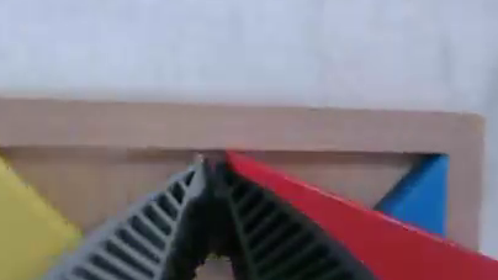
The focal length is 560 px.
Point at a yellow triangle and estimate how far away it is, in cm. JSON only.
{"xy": [21, 233], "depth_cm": 11.6}
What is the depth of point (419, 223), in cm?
13.1
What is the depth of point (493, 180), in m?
0.144
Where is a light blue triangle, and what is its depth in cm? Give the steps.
Position in the image: (416, 200)
Endpoints: (388, 192), (446, 195)
Span in pixels = √((446 - 388)² + (195 - 192)²) = 58 px
True span ≈ 1.4 cm
Distance from the camera = focal length · true span / span in pixels = 560 · 1.4 / 58 = 13.5 cm
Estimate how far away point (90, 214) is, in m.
0.119
